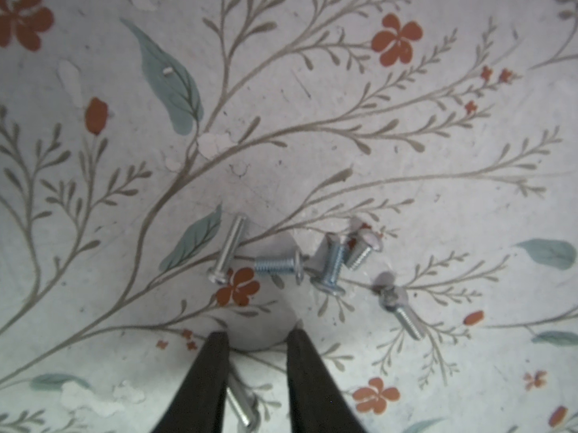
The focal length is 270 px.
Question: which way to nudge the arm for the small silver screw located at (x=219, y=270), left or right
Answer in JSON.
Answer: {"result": "left"}

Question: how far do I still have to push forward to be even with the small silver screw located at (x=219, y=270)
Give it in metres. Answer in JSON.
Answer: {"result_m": 0.005}

